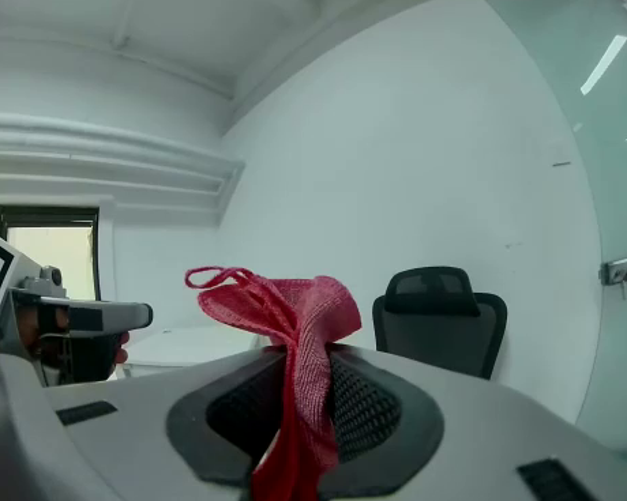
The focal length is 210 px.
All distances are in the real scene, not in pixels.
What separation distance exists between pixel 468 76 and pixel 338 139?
0.74m

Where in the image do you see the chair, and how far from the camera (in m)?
(439,317), 0.703 m

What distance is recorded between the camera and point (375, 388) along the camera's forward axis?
0.216 ft

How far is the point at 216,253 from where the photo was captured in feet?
6.13

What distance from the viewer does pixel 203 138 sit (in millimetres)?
1759

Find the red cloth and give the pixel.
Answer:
(297, 366)

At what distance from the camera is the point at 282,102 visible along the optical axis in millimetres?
1326

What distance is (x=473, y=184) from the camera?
0.69m

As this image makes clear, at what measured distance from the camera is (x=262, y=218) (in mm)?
1481

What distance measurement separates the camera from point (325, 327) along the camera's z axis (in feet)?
0.32

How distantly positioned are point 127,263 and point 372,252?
1.74 metres

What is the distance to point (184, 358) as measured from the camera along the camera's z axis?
0.85 metres

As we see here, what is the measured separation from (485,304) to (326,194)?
3.015 ft

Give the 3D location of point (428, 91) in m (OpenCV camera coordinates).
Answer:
(0.550, -0.752, 0.752)

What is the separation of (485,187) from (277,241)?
1199mm

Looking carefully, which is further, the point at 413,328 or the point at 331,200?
the point at 331,200

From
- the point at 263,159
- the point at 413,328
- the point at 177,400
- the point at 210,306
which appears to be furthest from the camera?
the point at 263,159

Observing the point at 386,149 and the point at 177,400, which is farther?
the point at 386,149

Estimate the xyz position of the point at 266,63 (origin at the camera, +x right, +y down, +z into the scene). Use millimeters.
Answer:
(-476, -1883, 1603)
